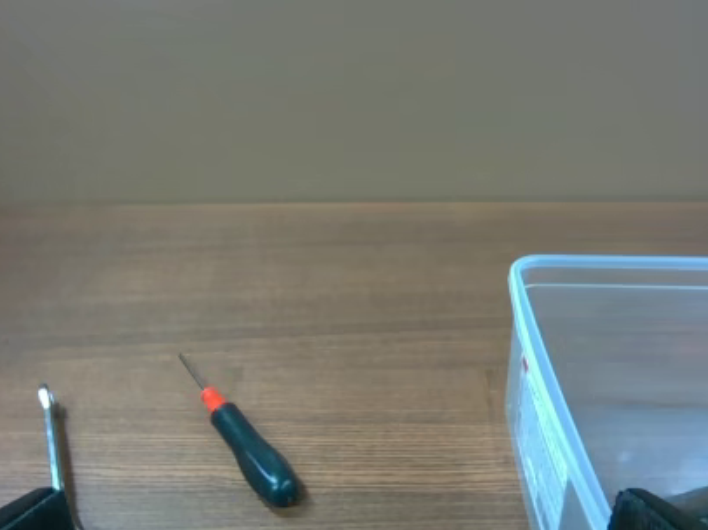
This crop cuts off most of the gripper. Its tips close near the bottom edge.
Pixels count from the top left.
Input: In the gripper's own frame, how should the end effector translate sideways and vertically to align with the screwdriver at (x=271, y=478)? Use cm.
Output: Left 3.7 cm; down 13.1 cm
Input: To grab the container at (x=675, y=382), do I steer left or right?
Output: Right
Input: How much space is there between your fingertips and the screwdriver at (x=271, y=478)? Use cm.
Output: 20.5 cm
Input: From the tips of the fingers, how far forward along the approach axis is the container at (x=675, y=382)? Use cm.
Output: 21.3 cm
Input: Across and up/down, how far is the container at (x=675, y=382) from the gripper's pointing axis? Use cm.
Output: Right 19.7 cm; down 11.1 cm
